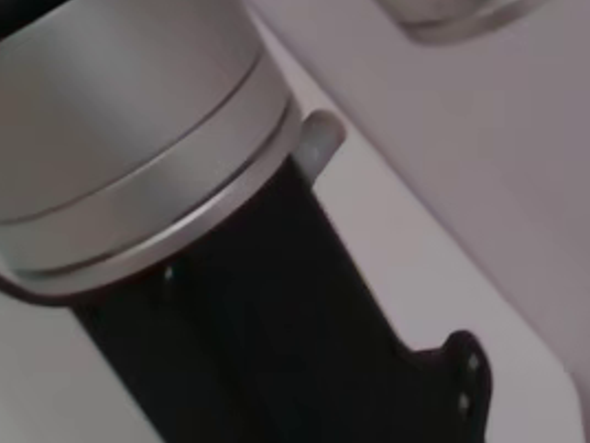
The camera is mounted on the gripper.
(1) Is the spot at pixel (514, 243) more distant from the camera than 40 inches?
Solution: no
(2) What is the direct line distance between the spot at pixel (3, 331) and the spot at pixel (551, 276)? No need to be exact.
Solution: 9 inches
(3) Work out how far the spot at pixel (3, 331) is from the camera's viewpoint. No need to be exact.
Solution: 22 inches
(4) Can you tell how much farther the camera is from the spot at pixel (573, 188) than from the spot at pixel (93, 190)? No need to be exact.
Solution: 13 inches
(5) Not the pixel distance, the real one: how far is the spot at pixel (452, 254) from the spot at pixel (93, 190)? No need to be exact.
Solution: 17 inches
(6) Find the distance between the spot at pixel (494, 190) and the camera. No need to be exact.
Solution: 24 inches
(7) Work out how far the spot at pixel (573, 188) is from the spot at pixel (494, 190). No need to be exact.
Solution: 2 inches
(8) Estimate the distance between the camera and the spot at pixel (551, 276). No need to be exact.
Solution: 23 inches
